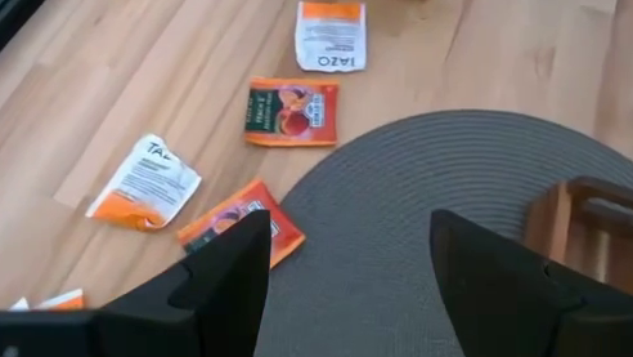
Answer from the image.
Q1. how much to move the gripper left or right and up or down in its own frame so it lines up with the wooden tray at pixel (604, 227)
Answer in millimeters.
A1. 194 right; 90 down

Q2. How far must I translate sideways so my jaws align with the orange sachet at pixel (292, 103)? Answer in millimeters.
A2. 30 left

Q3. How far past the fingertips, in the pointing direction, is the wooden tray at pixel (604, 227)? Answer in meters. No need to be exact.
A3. 0.16

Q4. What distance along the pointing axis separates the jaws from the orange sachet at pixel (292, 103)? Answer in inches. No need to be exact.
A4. 10

